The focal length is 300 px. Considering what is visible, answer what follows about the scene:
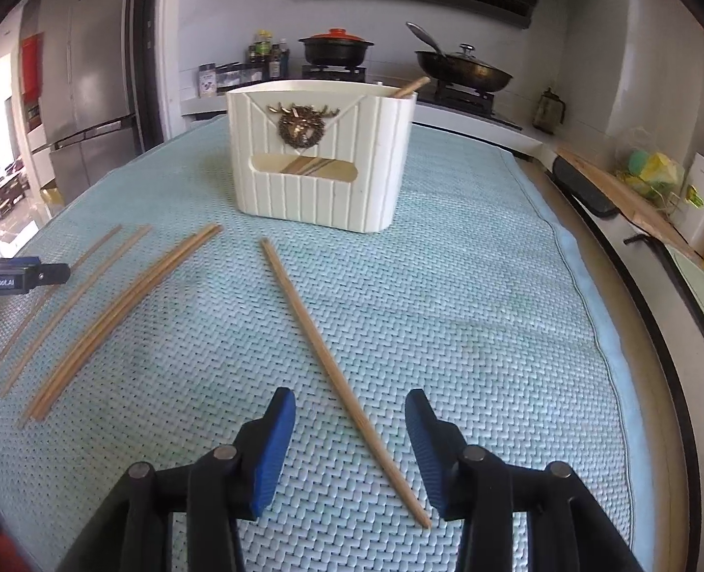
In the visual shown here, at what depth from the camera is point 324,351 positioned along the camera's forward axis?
175 mm

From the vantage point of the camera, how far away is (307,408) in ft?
0.486

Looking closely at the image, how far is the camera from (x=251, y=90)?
245mm

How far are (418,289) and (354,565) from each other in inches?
7.34

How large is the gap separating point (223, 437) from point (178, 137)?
680 mm

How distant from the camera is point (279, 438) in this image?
90 mm

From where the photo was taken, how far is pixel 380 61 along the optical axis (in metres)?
0.990

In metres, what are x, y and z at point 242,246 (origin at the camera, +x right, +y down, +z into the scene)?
(-0.093, -0.035, 0.243)

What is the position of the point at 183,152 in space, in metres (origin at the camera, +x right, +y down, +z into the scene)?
(-0.305, -0.252, 0.453)

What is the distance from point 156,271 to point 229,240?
0.070 m

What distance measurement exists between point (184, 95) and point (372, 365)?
99.0cm

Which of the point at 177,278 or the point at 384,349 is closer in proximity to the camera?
the point at 384,349

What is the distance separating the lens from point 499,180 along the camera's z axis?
44.5cm

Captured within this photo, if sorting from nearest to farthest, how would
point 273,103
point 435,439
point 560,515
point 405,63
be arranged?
point 560,515 < point 435,439 < point 273,103 < point 405,63

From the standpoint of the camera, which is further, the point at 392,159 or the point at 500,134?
the point at 500,134

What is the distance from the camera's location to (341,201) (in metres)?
0.252

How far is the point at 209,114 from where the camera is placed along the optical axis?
2.406ft

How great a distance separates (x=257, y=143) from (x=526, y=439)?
29.4 cm

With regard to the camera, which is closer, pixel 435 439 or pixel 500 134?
pixel 435 439

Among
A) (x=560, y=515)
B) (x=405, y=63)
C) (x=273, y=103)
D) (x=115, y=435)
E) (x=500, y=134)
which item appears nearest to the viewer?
(x=560, y=515)

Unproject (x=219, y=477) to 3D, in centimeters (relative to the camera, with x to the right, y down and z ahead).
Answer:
(-3.5, 5.0, 6.2)

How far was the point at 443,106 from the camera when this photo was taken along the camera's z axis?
0.691m

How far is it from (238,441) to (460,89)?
3.468 feet
